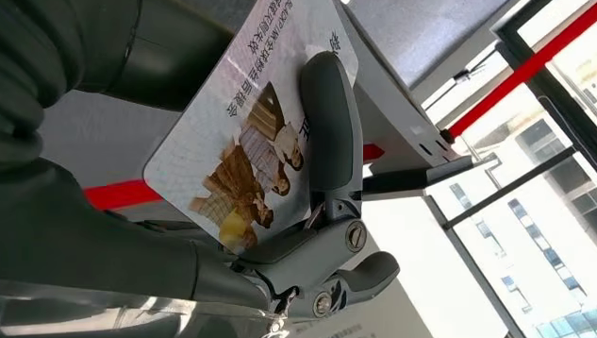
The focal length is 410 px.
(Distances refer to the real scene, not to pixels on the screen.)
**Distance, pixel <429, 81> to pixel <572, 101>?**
103 cm

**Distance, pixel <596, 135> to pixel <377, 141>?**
226 cm

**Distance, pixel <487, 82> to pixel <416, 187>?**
272 cm

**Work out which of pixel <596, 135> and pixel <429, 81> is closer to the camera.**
pixel <596, 135>

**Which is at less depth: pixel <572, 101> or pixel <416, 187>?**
pixel <416, 187>

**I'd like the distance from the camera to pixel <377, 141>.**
117 cm

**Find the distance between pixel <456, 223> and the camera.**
355 cm

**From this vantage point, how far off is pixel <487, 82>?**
329 cm

